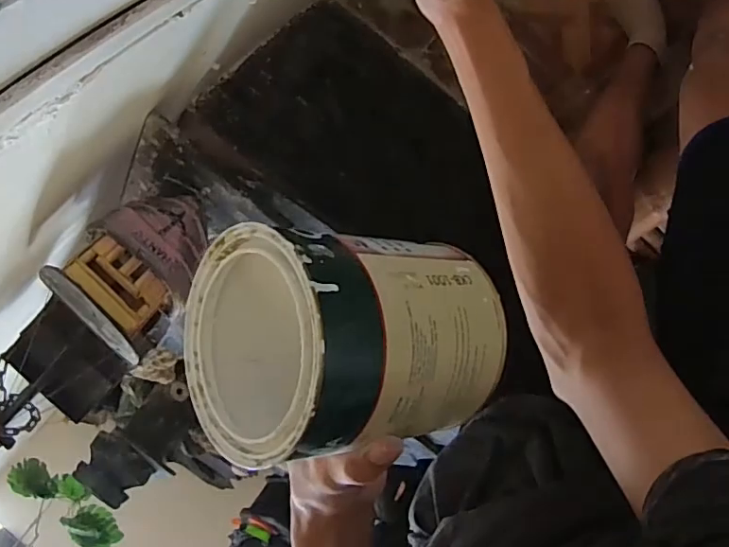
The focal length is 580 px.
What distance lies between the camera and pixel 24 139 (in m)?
0.438

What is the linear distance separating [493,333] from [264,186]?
631 mm

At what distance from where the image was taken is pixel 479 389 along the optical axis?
294mm

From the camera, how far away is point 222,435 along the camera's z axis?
267mm

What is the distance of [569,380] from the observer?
38.2cm

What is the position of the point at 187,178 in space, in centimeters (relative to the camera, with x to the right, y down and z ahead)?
(-24.6, -12.9, 78.0)

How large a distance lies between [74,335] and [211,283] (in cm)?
55.8

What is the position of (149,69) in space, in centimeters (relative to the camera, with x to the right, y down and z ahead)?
(-24.1, -22.5, 59.3)

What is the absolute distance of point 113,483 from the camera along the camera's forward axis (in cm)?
165.6

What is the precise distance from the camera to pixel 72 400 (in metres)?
0.751

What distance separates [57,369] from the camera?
726mm

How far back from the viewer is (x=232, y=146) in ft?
2.945

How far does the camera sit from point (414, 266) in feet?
0.903

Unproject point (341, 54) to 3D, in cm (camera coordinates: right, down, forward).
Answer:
(-4.0, -42.0, 106.7)
